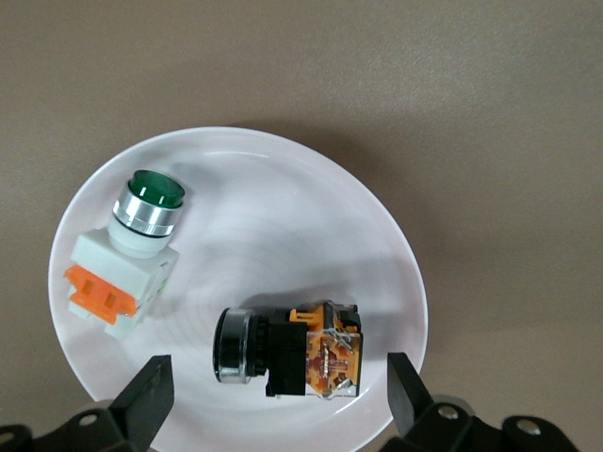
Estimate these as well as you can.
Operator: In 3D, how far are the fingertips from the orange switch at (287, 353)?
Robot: 0.5 centimeters
